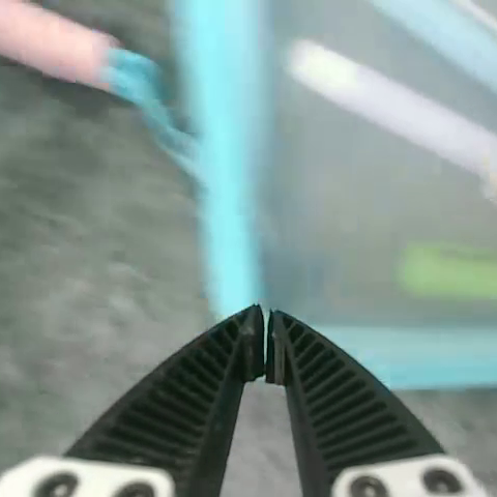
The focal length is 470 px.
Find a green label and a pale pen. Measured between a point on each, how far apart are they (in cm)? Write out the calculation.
Green label: pixel (467, 273), depth ≈ 15.4 cm
Pale pen: pixel (426, 124), depth ≈ 14.3 cm
Offset in the image plane ≈ 4.9 cm
Depth offset = 15.4 - 14.3 = 1.1 cm
Straight-line distance = √(offset in the image plane² + depth offset²) = √(4.9² + 1.1²) = 5.0 cm
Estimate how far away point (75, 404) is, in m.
0.16
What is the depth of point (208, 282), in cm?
15.2
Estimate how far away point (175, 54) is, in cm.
13.5
